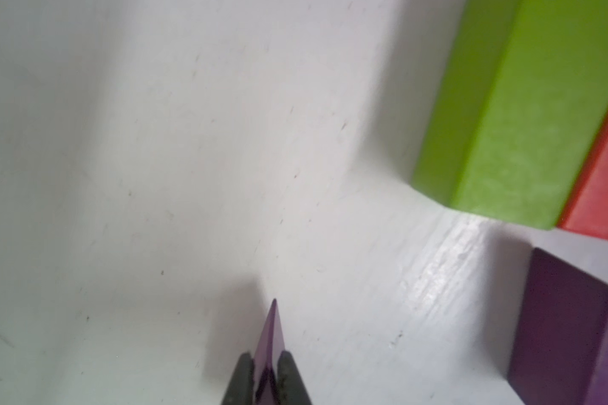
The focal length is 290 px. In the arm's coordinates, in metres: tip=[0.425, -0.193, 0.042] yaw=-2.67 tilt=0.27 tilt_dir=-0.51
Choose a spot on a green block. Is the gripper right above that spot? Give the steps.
Green block: pixel (557, 16)
Spot straight below the gripper: (274, 329)
Gap right in the picture: about 0.068 m
Gap up in the picture: about 0.096 m
Picture right, in the arm's axes = (cos(yaw), sin(yaw)) = (cos(-2.67), sin(-2.67)) = (-0.891, -0.454)
Picture up, in the arm's axes = (-sin(yaw), cos(yaw)) = (0.454, -0.891)
Move = gap right * picture right + gap up * picture up = 0.068 * (-0.891, -0.454) + 0.096 * (0.454, -0.891) = (-0.017, -0.116) m
Goal = tip + move = (0.425, -0.193) + (-0.017, -0.116) = (0.408, -0.309) m
Length of the move = sqrt((-0.017)^2 + (-0.116)^2) = 0.117 m
Lined up (within 0.02 m)? 0.117 >= 0.02, so no
